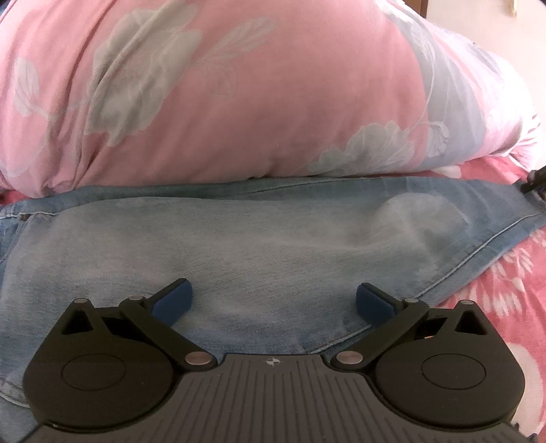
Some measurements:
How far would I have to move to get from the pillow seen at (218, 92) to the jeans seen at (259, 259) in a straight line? 4.3 inches.
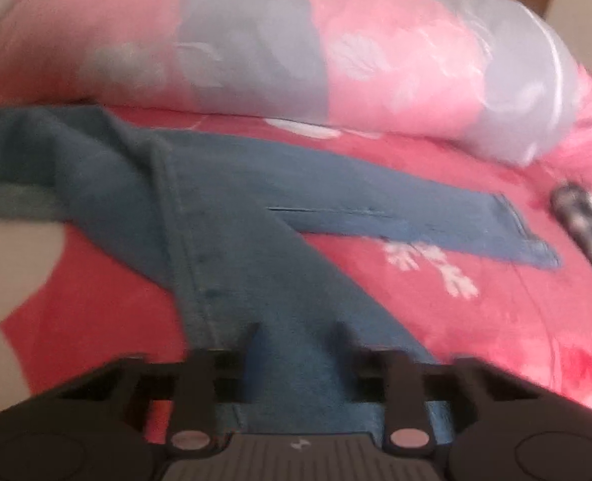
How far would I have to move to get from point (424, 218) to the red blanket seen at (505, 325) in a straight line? 4.3 inches.
